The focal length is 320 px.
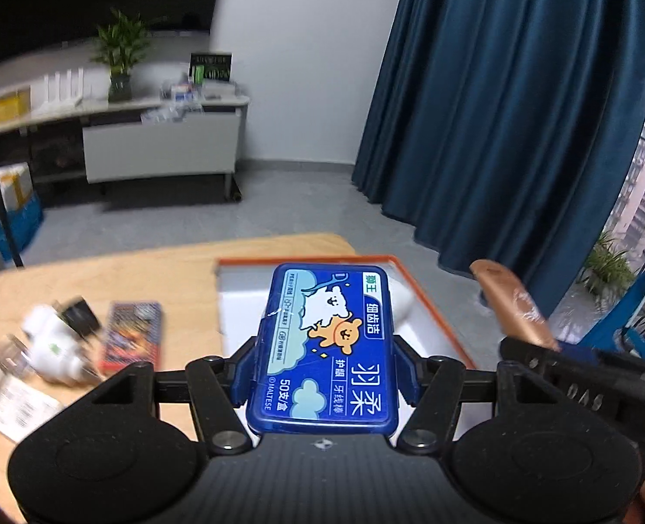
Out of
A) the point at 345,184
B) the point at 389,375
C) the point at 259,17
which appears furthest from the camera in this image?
the point at 345,184

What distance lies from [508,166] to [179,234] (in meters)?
1.227

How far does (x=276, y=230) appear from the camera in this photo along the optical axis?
1280mm

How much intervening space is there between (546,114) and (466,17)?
57.6cm

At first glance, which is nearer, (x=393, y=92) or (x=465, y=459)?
(x=465, y=459)

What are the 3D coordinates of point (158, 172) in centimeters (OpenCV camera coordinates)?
(-62.0, -34.1, 108.2)

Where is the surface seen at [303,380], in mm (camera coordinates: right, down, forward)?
(-7, 45, 118)

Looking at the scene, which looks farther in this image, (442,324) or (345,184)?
(345,184)

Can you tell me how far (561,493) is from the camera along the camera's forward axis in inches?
1.29

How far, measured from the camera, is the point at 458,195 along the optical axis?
120.9cm

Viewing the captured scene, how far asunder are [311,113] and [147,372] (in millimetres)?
1755

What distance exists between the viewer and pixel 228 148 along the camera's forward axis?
1.145 meters

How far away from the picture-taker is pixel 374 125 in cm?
158.4

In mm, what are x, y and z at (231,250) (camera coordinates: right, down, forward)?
(-130, -17, 450)

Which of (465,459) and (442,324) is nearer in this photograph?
(465,459)

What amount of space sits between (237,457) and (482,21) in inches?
58.70

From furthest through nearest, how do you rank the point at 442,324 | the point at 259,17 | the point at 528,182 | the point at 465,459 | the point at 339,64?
1. the point at 339,64
2. the point at 259,17
3. the point at 528,182
4. the point at 442,324
5. the point at 465,459

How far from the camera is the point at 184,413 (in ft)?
0.798

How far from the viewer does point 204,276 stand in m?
0.394

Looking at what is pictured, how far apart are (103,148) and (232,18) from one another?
853 millimetres

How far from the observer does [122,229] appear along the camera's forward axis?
107.6 centimetres

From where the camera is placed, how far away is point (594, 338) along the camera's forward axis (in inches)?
36.09

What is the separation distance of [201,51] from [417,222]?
51.71 inches
